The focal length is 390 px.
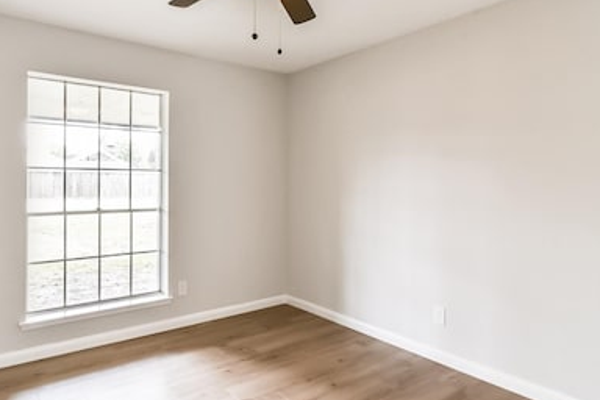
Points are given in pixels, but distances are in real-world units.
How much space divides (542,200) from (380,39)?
1729 millimetres

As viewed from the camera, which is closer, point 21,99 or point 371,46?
point 21,99

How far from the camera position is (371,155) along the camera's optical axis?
3598mm

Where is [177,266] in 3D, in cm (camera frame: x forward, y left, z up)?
(353, 114, -60)

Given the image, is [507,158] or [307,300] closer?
[507,158]

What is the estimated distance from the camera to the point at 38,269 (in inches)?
111

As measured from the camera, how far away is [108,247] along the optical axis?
10.5 ft

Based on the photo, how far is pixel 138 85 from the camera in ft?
10.4

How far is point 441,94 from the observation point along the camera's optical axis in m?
3.11

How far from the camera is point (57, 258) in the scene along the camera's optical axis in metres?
2.89

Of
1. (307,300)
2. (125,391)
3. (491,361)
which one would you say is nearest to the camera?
(125,391)

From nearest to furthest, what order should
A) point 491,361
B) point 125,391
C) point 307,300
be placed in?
point 125,391, point 491,361, point 307,300

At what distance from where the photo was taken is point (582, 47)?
2495mm

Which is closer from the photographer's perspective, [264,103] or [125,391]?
[125,391]

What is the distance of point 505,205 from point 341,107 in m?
1.64

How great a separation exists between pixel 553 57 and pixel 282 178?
2.55 meters

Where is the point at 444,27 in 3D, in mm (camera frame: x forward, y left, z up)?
(3060, -1052, 1306)

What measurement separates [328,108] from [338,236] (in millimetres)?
1253

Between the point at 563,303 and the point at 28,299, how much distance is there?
357 cm

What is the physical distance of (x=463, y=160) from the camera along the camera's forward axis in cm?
303

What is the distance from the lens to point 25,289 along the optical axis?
2674 millimetres

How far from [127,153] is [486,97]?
9.24 feet

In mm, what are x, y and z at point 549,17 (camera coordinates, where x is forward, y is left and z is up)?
(2591, -1492, 1127)
